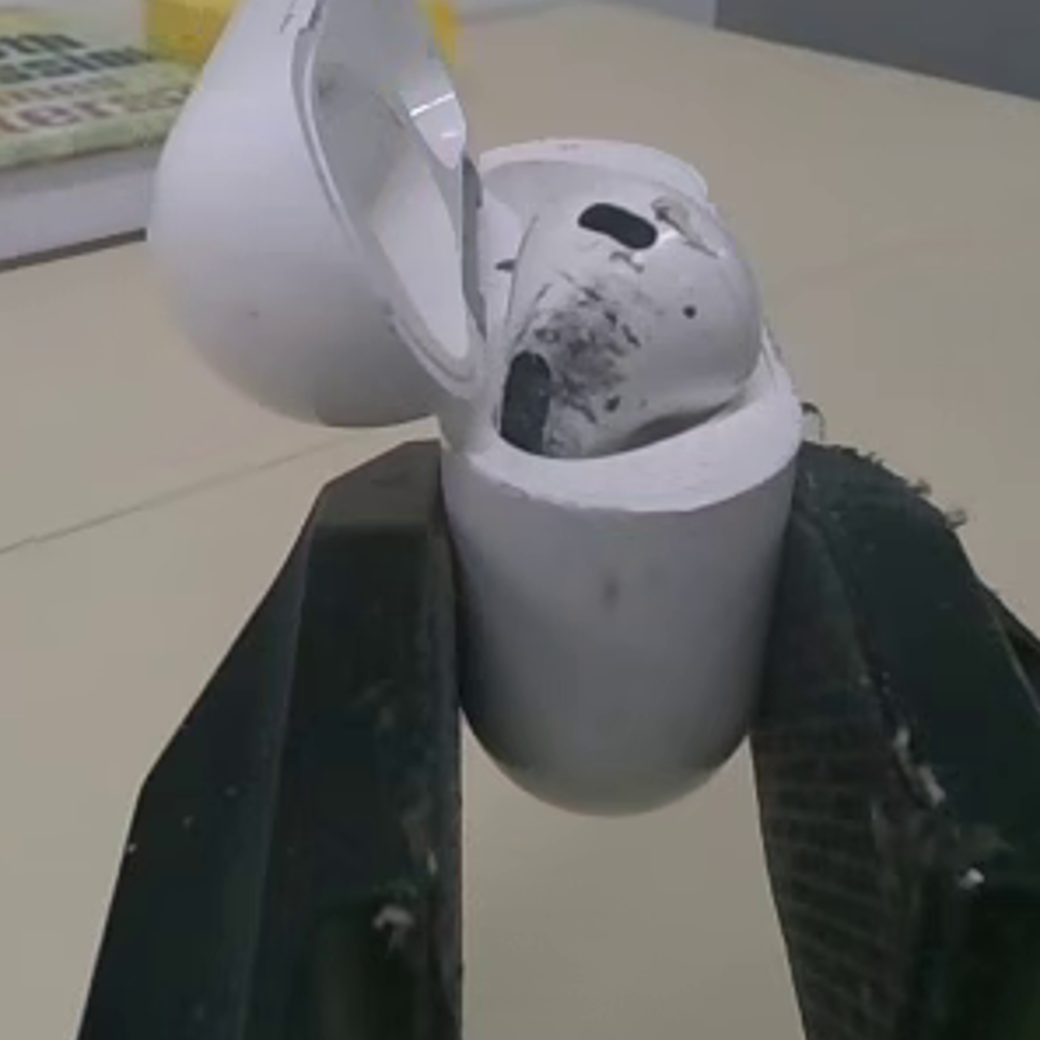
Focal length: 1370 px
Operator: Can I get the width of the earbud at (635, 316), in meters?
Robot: roughly 0.014 m
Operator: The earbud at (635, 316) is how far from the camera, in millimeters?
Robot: roughly 74 mm
